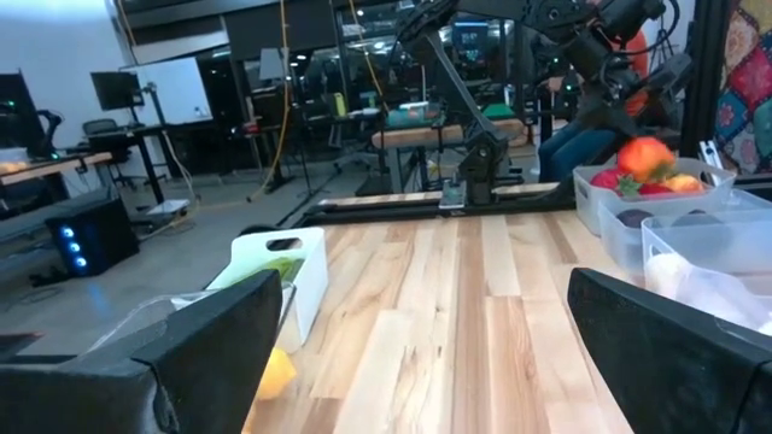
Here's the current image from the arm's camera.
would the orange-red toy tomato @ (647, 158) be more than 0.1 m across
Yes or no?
No.
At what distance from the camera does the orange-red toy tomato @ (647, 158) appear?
About 0.578 m.
